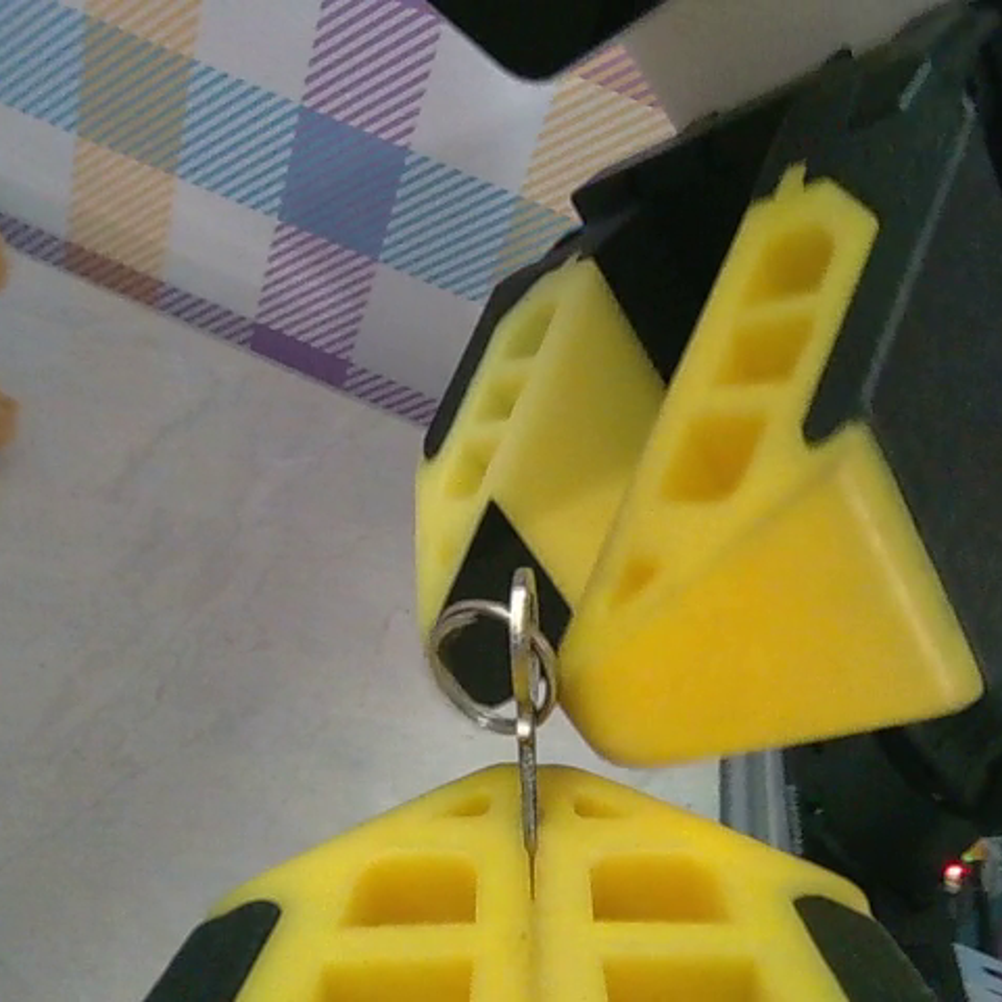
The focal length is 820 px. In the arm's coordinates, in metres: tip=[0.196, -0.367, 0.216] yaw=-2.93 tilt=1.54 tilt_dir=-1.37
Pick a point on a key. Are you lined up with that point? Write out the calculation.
Key: at (522, 708)
Spot straight below the gripper: (531, 814)
Gap right in the picture: about -0.006 m
Gap up in the picture: about -0.002 m
Picture right, in the arm's axes = (cos(yaw), sin(yaw)) = (cos(-2.93), sin(-2.93)) = (-0.978, -0.210)
Picture up, in the arm's axes = (-sin(yaw), cos(yaw)) = (0.210, -0.978)
Move = gap right * picture right + gap up * picture up = -0.006 * (-0.978, -0.210) + (-0.002) * (0.210, -0.978) = (0.005, 0.003) m
Target = tip + move = (0.196, -0.367) + (0.005, 0.003) = (0.201, -0.364) m
Distance to move = sqrt(0.005^2 + 0.003^2) = 0.006 m
Lined up (within 0.02 m)? 0.006 < 0.02, so yes
